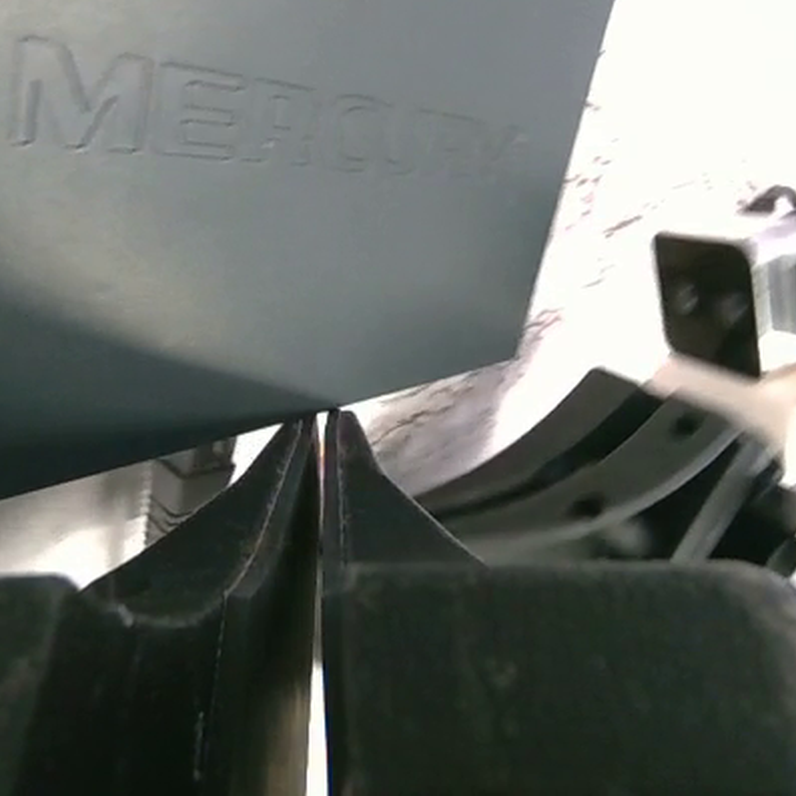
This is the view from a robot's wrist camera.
Query: distance gripper fingertips→the switch located at x=149, y=135? (Unit: millimeters)
Result: 69
